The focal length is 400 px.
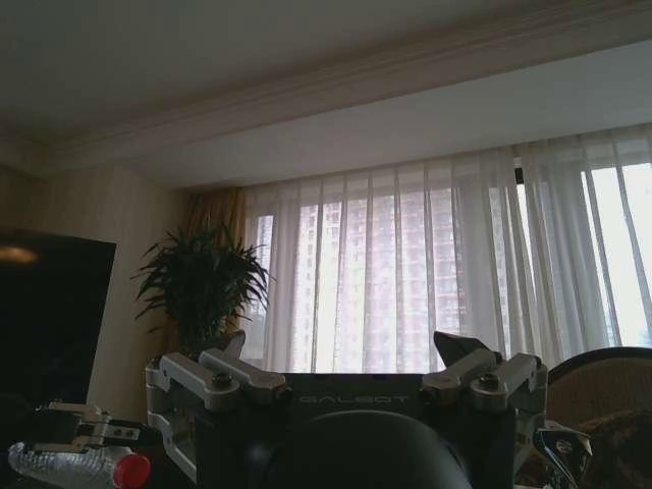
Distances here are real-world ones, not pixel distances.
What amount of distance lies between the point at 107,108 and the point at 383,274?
2.028 m

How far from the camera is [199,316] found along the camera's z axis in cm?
212.2

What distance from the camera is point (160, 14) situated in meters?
1.783

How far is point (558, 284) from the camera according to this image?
218.2 cm

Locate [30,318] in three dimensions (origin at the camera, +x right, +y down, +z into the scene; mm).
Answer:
(-1537, 378, 2082)

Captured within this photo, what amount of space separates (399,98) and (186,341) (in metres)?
1.653

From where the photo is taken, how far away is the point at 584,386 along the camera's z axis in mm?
1476

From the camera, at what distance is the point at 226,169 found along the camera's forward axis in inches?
107.99

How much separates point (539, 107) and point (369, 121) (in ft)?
2.757

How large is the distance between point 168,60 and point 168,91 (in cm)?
26.7

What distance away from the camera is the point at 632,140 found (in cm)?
225.3

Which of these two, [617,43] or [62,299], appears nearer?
[617,43]

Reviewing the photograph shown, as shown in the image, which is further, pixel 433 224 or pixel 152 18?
pixel 433 224

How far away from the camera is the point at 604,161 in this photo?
2.279 metres

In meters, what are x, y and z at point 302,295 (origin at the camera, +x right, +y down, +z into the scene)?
(-0.134, 0.338, 2.754)

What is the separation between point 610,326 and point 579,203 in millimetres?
702

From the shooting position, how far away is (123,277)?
2.650 meters

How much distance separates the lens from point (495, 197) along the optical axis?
2441 millimetres

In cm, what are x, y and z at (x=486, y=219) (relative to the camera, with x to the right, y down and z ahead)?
(100.3, -16.6, 242.2)

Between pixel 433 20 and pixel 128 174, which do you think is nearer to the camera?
pixel 433 20

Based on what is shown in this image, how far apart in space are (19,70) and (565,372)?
3055mm
